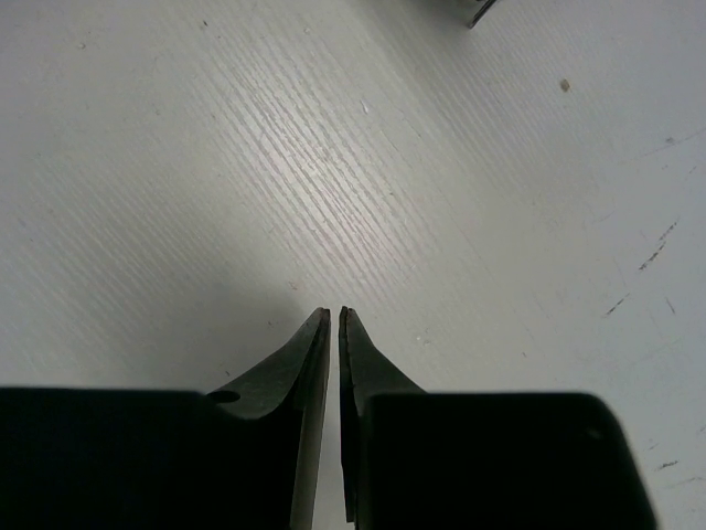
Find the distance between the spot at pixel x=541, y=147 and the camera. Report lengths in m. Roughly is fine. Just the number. 0.23
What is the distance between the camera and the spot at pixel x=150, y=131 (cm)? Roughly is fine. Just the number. 20
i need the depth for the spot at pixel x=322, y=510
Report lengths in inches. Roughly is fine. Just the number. 4
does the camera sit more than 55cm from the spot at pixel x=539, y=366 No.
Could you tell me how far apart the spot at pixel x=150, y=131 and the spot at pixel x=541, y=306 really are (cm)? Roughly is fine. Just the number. 22
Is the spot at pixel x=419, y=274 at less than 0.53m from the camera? Yes.
